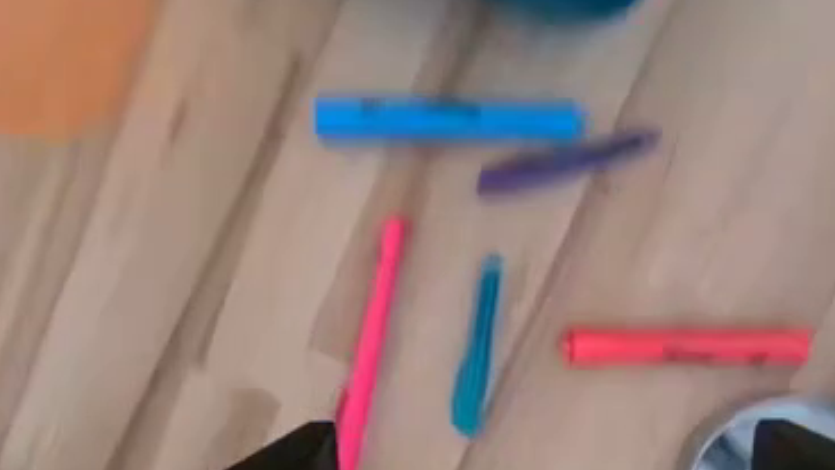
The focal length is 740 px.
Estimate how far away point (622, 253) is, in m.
0.358
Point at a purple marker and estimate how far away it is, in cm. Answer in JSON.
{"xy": [523, 173], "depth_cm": 34.4}
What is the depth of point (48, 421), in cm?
35.7
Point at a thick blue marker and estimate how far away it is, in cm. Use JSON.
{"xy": [357, 119], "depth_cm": 32.3}
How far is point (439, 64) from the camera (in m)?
0.336
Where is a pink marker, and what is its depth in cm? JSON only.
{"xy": [352, 416], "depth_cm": 35.6}
